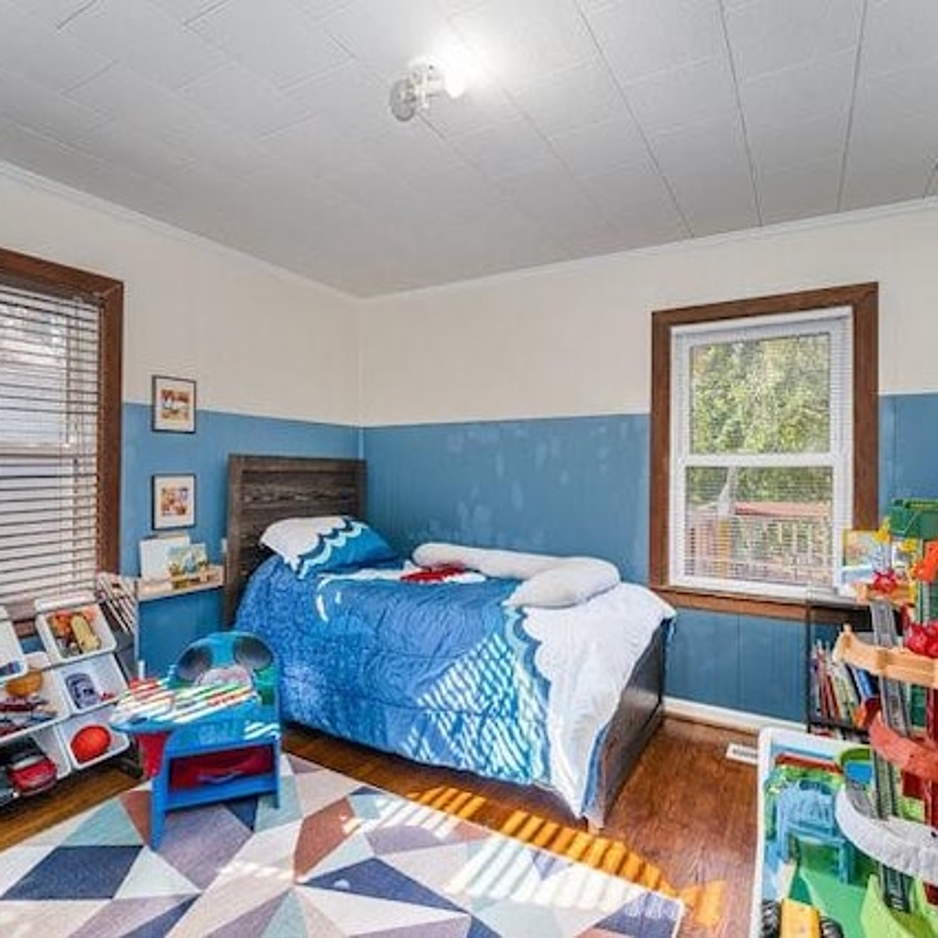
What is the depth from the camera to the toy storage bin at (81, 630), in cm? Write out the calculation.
Edge pixels: (37, 632), (106, 618)
Actual size parallel to the image plane ≈ 29.5 cm
Apparent size = √((106 - 37)² + (632 - 618)²) = 70 px
Focal length ≈ 610 px
Depth = focal length × actual size / apparent size = 610 × 29.5 / 70 = 257.1 cm
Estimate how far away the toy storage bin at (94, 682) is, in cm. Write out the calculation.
Edge pixels: (64, 698), (123, 674)
Actual size parallel to the image plane ≈ 26.7 cm
Apparent size = √((123 - 64)² + (698 - 674)²) = 64 px
Depth = focal length × actual size / apparent size = 610 × 26.7 / 64 = 254.5 cm
